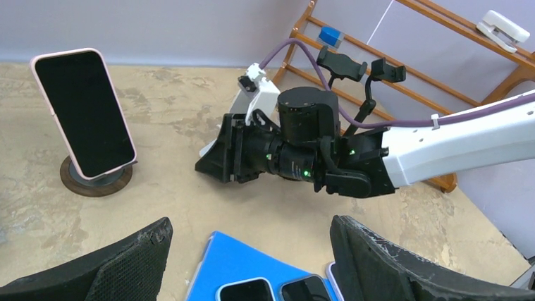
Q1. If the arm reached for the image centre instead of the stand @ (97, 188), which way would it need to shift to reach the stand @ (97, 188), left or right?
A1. Left

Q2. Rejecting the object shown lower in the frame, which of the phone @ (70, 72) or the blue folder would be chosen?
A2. The phone

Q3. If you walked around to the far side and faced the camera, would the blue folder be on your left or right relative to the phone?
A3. Left

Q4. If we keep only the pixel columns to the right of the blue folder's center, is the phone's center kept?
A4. No

